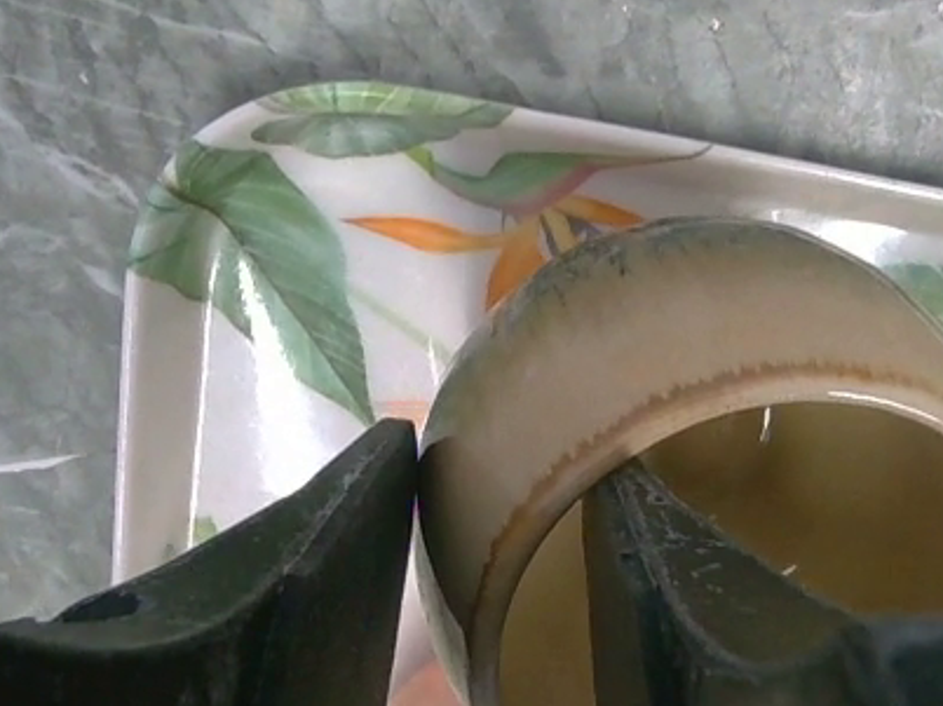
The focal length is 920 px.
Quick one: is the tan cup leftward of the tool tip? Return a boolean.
false
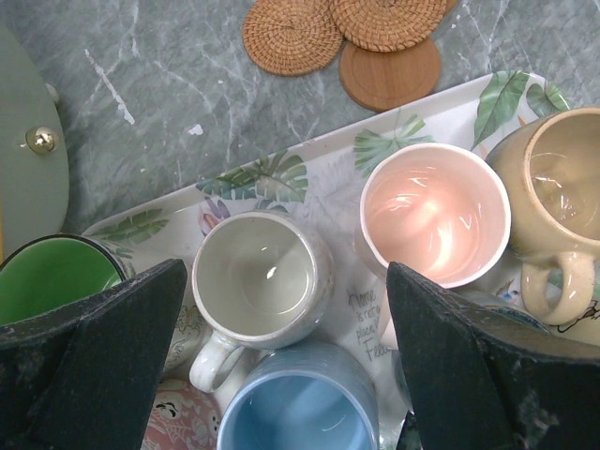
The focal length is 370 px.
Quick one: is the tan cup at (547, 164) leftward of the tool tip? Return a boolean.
false
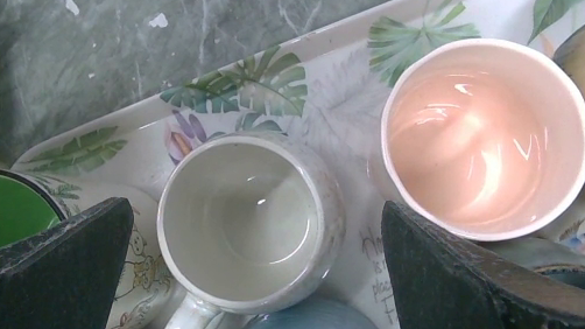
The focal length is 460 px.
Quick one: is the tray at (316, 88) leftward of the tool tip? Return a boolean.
false
